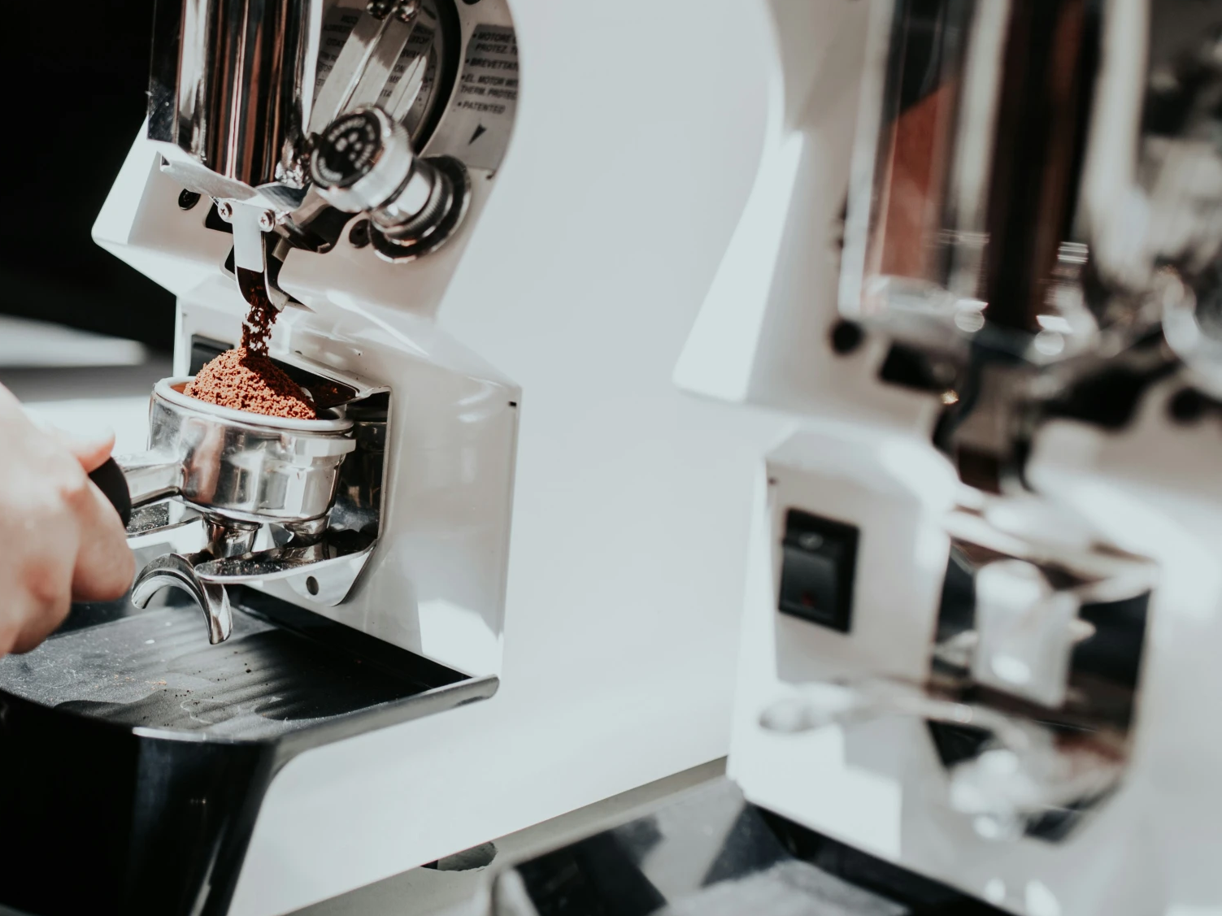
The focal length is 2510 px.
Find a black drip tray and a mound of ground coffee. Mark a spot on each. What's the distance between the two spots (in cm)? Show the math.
Black drip tray: pixel (149, 756), depth: about 75.7 cm
Mound of ground coffee: pixel (250, 385), depth: about 84.5 cm
Gap across the image: about 11.6 cm
Depth gap = 84.5 - 75.7 = 8.8 cm
Total distance = sqrt(gap across the image^2 + depth gap^2) = sqrt(11.6^2 + 8.8^2) = 14.6 cm
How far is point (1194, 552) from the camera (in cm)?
64.5
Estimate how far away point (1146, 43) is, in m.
0.631
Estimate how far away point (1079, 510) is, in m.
0.653
